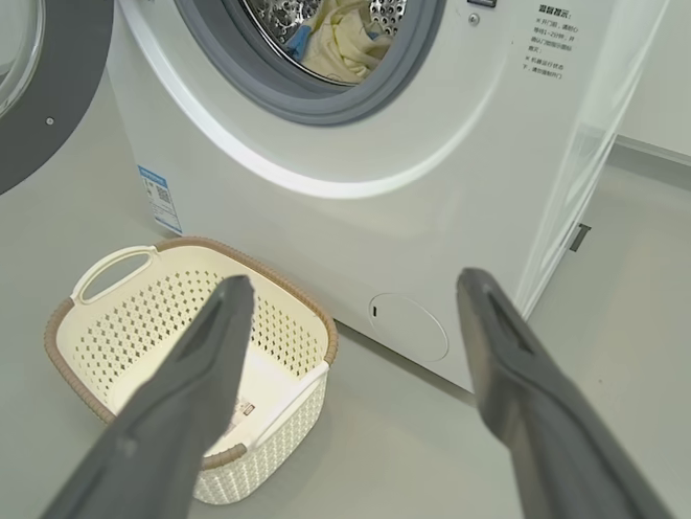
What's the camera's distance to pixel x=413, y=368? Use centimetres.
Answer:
69.5
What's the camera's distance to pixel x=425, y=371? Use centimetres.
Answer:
69.1
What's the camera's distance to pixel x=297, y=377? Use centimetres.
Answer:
66.2
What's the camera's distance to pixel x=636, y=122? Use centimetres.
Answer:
95.4
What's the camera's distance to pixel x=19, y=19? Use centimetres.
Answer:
48.2
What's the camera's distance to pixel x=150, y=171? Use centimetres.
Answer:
77.6
